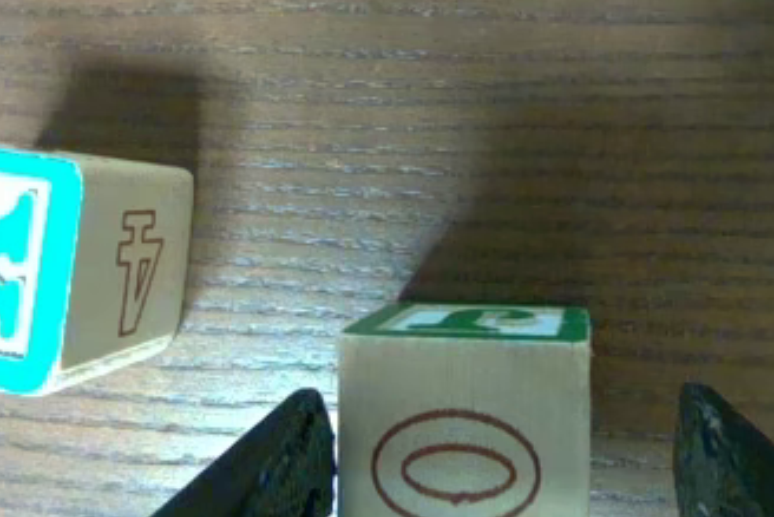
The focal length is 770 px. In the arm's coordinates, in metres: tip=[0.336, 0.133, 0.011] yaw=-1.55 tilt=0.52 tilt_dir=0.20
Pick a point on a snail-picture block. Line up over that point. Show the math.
Snail-picture block: pixel (461, 374)
Where the gripper would land: (487, 454)
Error right in the picture ≈ -0.002 m
Error up in the picture ≈ 0.011 m
Picture right, in the arm's axes = (cos(yaw), sin(yaw)) = (cos(-1.55), sin(-1.55)) = (0.021, -1.000)
Picture up, in the arm's axes = (-sin(yaw), cos(yaw)) = (1.000, 0.021)
Move = error right × picture right + error up × picture up = -0.002 × (0.021, -1.000) + 0.011 × (1.000, 0.021) = (0.011, 0.002) m
New position = tip + move = (0.336, 0.133) + (0.011, 0.002) = (0.347, 0.135) m
Length of the move = √(0.011² + 0.002²) = 0.011 m
Lined up already (within 0.02 m)? 0.011 < 0.02, so yes
